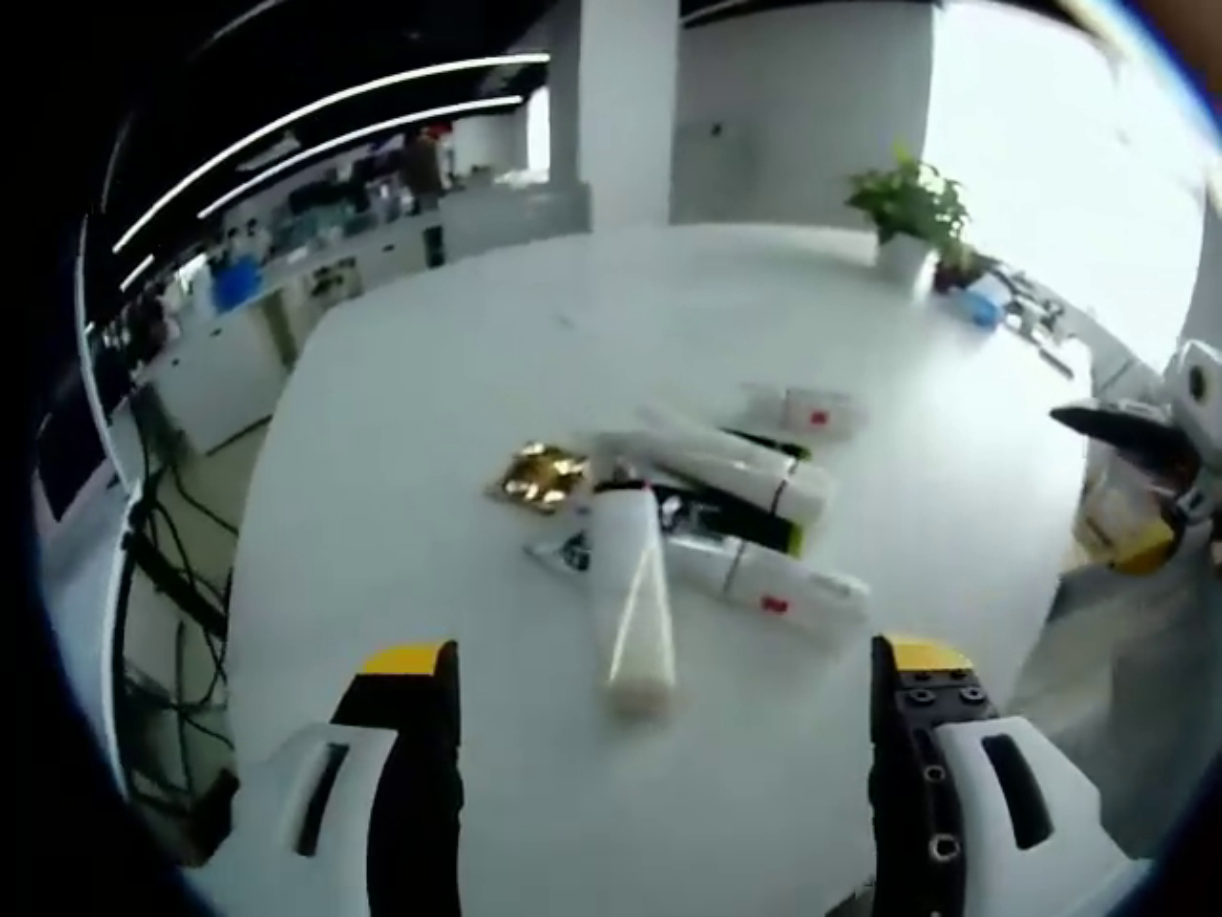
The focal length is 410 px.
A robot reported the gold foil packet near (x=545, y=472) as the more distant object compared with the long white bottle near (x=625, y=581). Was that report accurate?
Yes.
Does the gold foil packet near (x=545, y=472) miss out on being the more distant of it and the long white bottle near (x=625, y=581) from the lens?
No.
